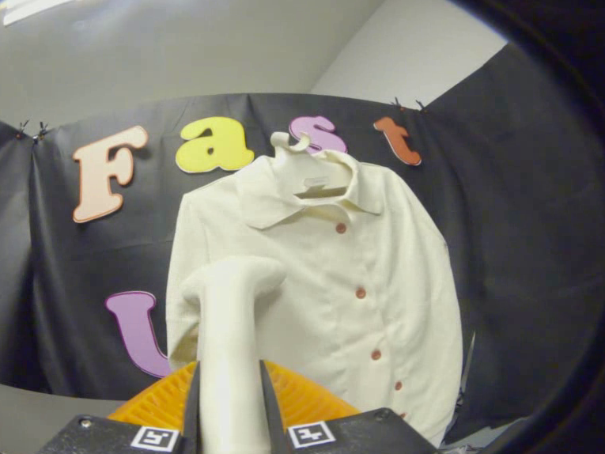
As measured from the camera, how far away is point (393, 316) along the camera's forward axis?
32.4 cm

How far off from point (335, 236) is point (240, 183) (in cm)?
15.1

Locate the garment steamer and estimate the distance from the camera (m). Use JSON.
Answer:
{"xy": [229, 353], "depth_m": 0.112}

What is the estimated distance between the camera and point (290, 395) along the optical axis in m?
0.09

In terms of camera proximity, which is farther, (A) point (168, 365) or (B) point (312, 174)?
(A) point (168, 365)

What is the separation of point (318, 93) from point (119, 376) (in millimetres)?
2879

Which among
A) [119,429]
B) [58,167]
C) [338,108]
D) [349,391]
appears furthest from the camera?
[338,108]

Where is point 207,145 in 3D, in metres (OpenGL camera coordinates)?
(-0.277, 0.300, -0.730)

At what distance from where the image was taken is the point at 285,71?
2062 mm

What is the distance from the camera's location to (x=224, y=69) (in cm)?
177.5

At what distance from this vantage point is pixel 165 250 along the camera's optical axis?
0.58 meters

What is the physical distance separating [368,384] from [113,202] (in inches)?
29.50

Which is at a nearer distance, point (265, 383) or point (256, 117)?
point (265, 383)

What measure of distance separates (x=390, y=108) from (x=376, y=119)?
0.19m

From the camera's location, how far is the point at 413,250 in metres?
0.38

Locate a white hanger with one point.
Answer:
[304, 167]

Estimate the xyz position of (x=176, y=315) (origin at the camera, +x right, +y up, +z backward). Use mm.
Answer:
(-131, -109, -236)

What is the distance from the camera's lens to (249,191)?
333mm

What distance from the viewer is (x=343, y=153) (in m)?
0.43
